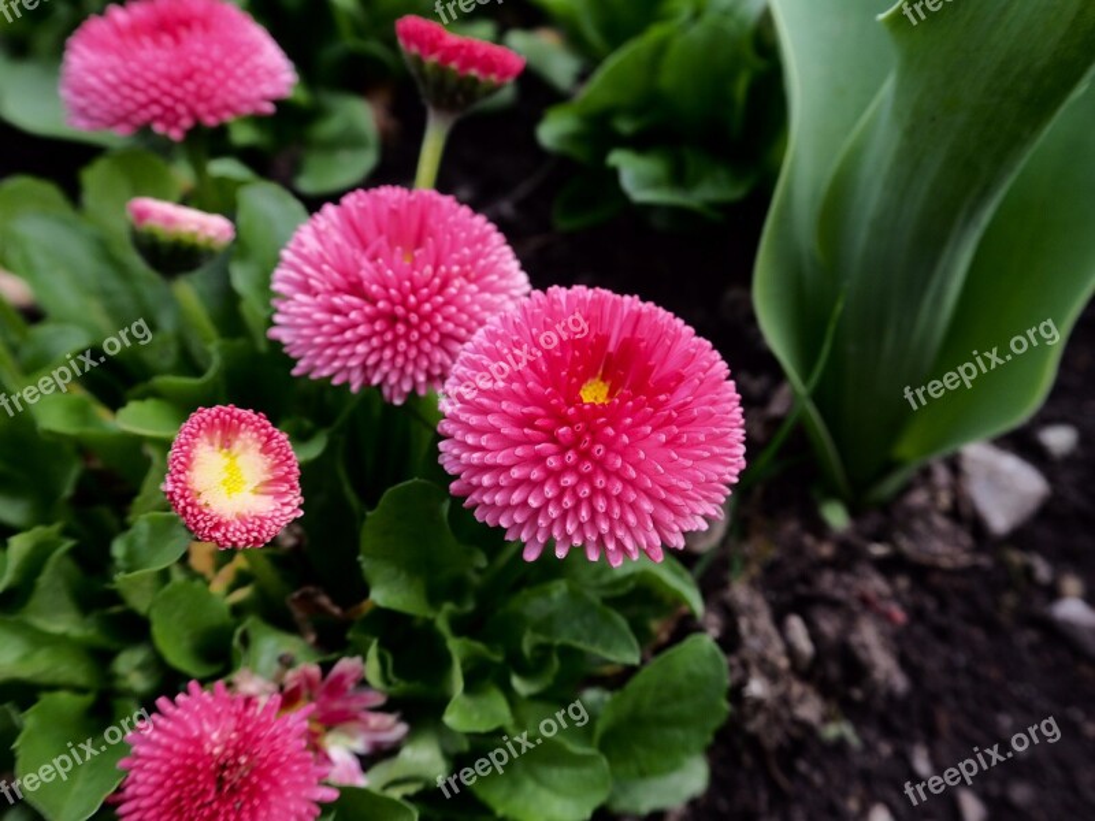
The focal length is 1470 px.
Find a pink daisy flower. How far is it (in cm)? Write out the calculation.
Location: (593, 427)
Edge pixels: (445, 392), (743, 454)
Size in pixels = sqrt((743 - 445)^2 + (454 - 392)^2) = 304 px
True size ≈ 4.3 cm
Distance from the camera = focal length * true size / size in pixels = 1470 * 4.3 / 304 = 20.8 cm
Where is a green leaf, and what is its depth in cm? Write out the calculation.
Location: (262, 248)
Edge pixels: (259, 346), (270, 182)
Size in pixels = sqrt((270 - 259)^2 + (346 - 182)^2) = 164 px
True size ≈ 3.0 cm
Distance from the camera = focal length * true size / size in pixels = 1470 * 3.0 / 164 = 26.9 cm
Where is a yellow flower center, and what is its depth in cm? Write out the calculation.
Location: (232, 476)
Edge pixels: (197, 448), (268, 508)
Size in pixels = sqrt((268 - 197)^2 + (508 - 448)^2) = 93 px
True size ≈ 1.3 cm
Distance from the camera = focal length * true size / size in pixels = 1470 * 1.3 / 93 = 20.5 cm
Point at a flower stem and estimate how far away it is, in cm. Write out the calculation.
Location: (200, 168)
Edge pixels: (195, 129), (204, 208)
Size in pixels = sqrt((204 - 195)^2 + (208 - 129)^2) = 80 px
True size ≈ 1.5 cm
Distance from the camera = focal length * true size / size in pixels = 1470 * 1.5 / 80 = 27.6 cm
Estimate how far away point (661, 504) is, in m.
0.208
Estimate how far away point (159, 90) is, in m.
0.254
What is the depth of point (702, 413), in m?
0.208
